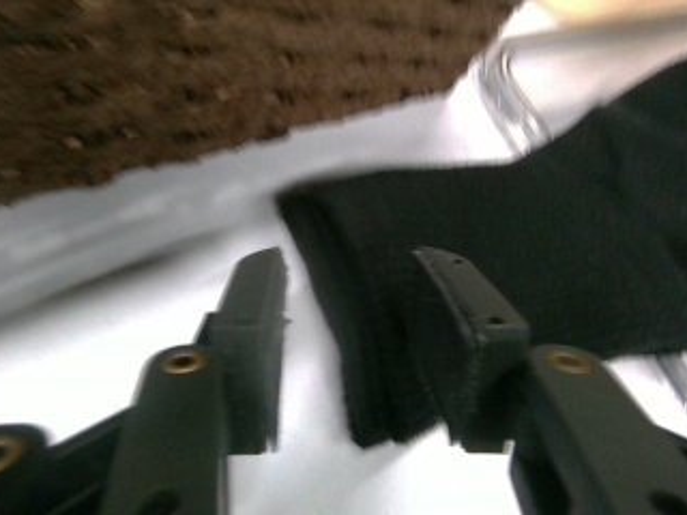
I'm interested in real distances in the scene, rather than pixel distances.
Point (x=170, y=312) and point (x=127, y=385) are 2.0 cm apart.
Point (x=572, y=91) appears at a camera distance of 21.9 cm.
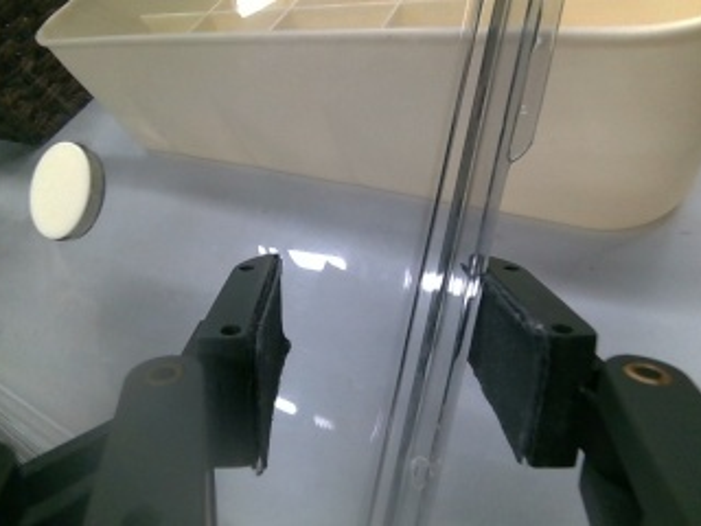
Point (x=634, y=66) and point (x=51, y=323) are 24.1 cm apart.
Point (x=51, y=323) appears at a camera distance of 21.6 cm.
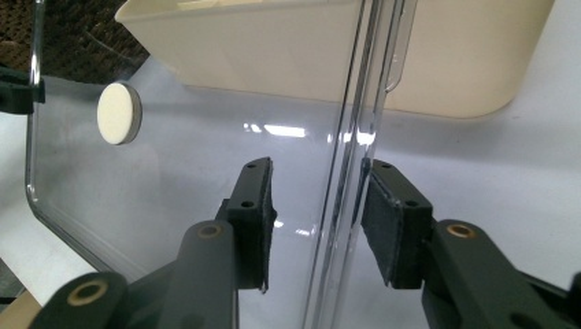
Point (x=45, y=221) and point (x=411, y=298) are 29.2 cm apart.
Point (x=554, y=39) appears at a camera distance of 16.7 cm.
